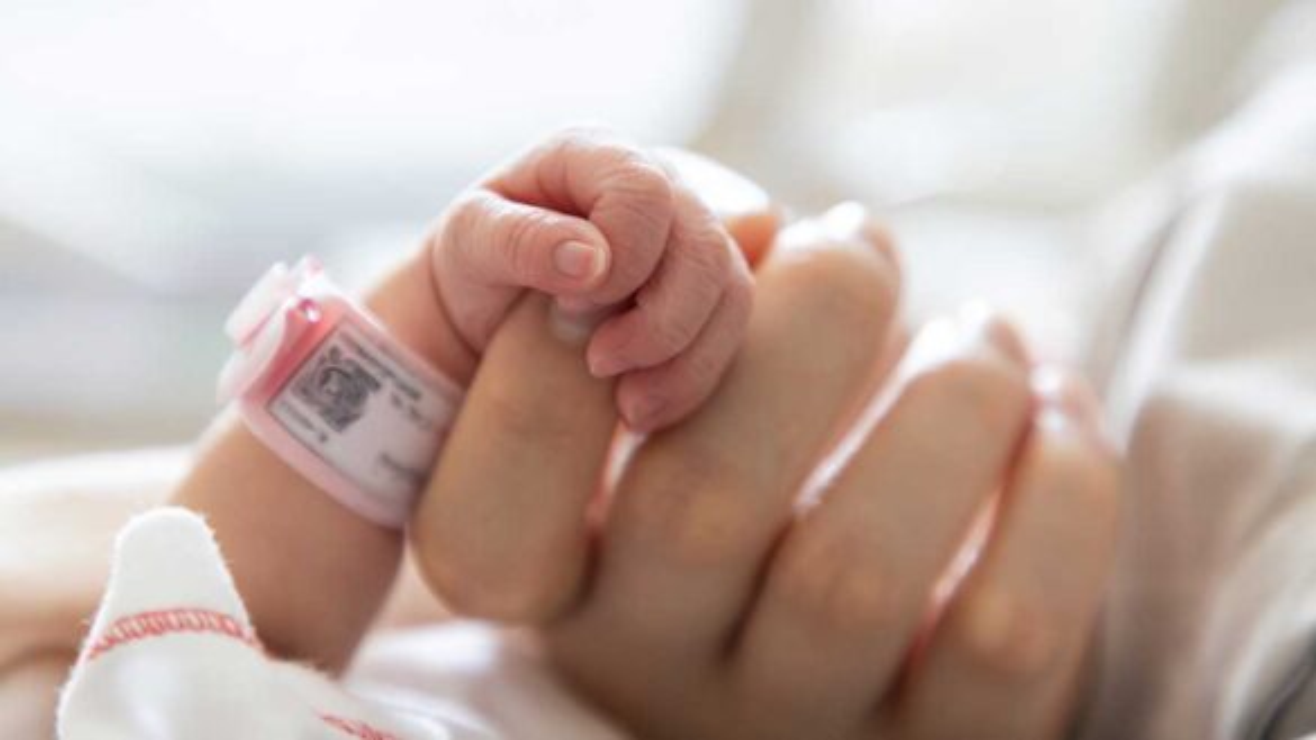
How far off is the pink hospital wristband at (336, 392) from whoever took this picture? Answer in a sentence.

The camera is separated from the pink hospital wristband at (336, 392) by 29.1 cm.

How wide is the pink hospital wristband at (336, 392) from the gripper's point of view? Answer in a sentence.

From the image, the width of the pink hospital wristband at (336, 392) is estimated at 1.8 cm.

